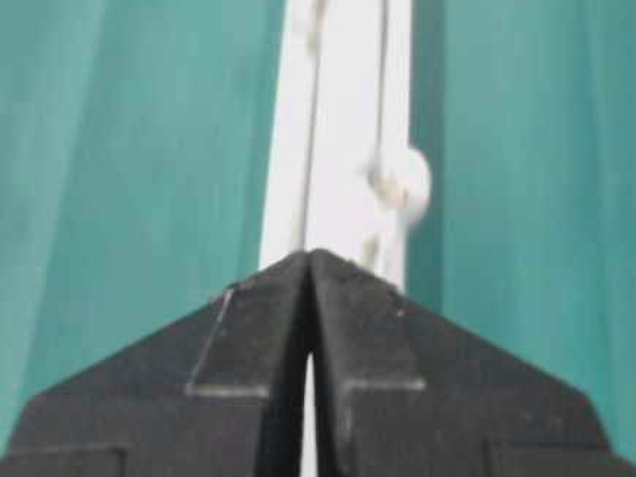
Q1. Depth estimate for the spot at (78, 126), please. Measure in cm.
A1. ~43.7 cm

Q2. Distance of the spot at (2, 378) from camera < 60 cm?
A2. Yes

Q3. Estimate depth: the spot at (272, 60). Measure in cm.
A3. ~46.5 cm

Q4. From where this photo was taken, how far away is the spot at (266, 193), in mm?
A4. ~432 mm

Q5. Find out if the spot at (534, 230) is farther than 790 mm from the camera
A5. No

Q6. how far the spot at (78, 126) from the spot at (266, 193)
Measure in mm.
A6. ~93 mm

